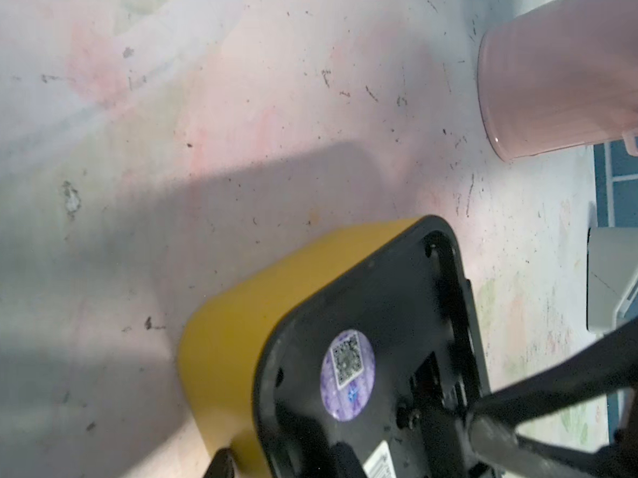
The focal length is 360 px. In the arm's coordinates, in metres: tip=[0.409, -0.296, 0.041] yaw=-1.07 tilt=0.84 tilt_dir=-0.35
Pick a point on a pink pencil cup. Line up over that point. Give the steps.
Pink pencil cup: at (616, 49)
Going straight down, the gripper lands at: (284, 446)
Offset right in the picture: about 0.192 m
Offset up in the picture: about 0.148 m
Picture right, in the arm's axes = (cos(yaw), sin(yaw)) = (cos(-1.07), sin(-1.07)) = (0.480, -0.877)
Picture up, in the arm's axes = (-sin(yaw), cos(yaw)) = (0.877, 0.480)
Move = offset right * picture right + offset up * picture up = 0.192 * (0.480, -0.877) + 0.148 * (0.877, 0.480) = (0.222, -0.097) m
Goal = tip + move = (0.409, -0.296) + (0.222, -0.097) = (0.631, -0.393) m
Distance to move = sqrt(0.222^2 + (-0.097)^2) = 0.242 m
Lined up to begin with (within 0.02 m)? 0.242 >= 0.02, so no
